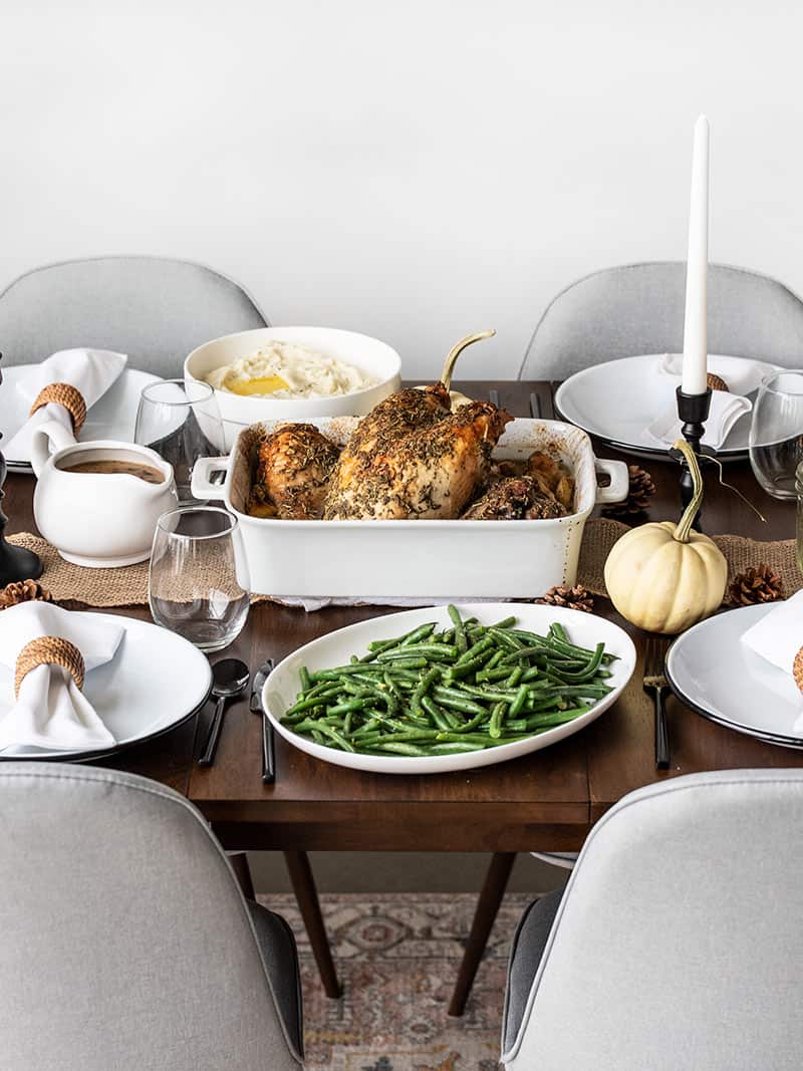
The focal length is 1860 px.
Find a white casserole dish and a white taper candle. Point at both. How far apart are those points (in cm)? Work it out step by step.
White casserole dish: pixel (417, 542), depth ≈ 161.7 cm
White taper candle: pixel (696, 268), depth ≈ 166.8 cm
Difference across the image ≈ 35.2 cm
Depth difference = 166.8 - 161.7 = 5.1 cm
Straight-line distance = √(difference across the image² + depth difference²) = √(35.2² + 5.1²) = 35.6 cm
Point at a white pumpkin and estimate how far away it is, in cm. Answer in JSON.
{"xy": [667, 569], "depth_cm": 157.7}
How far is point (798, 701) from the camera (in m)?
1.509
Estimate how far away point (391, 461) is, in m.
1.636
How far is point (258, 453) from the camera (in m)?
1.740
